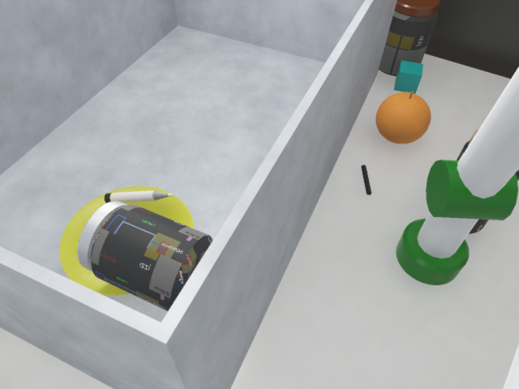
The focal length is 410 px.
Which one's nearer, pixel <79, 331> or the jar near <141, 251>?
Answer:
pixel <79, 331>
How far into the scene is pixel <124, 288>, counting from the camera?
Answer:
37.2 cm
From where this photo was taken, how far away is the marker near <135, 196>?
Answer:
47.3 cm
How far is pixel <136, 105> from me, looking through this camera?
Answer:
63.7 cm
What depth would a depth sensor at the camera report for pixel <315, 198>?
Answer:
48.8 cm
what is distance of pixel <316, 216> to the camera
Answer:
50.6 cm
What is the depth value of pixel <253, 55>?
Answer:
73.5 cm
